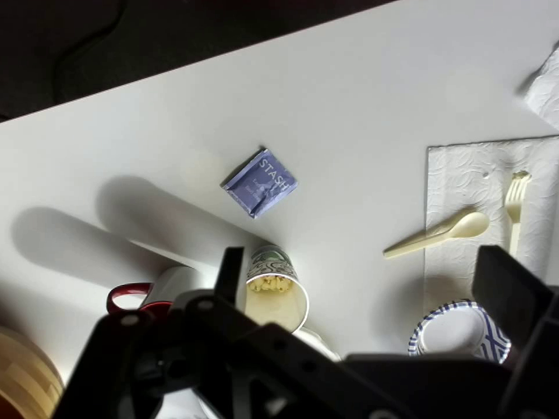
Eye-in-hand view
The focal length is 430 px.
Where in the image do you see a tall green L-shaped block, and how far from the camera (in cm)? can't see any tall green L-shaped block
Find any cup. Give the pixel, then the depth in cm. (272, 263), 51 cm
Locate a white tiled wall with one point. no white tiled wall in view
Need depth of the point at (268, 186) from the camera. approx. 56 cm
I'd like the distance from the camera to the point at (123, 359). approx. 9 cm
